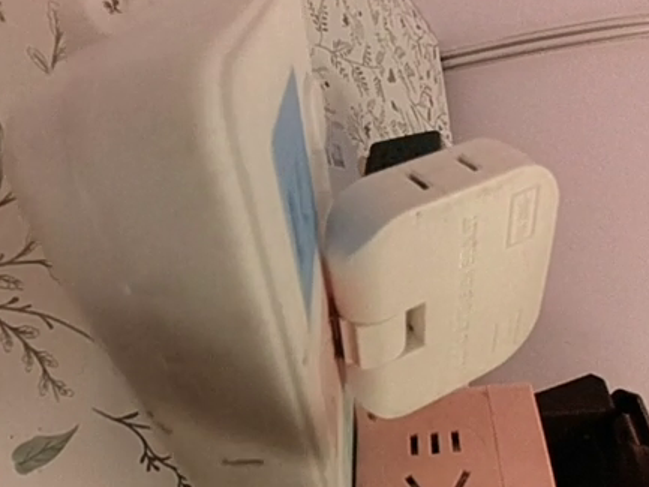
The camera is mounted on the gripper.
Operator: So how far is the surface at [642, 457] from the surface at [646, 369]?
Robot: 66.3 centimeters
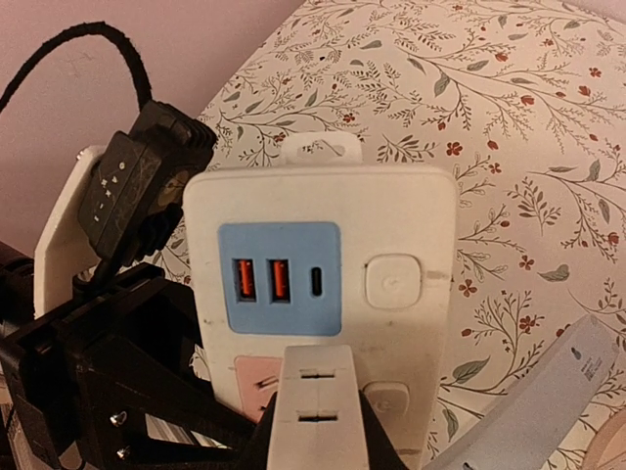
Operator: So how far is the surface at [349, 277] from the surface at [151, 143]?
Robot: 6.8 centimeters
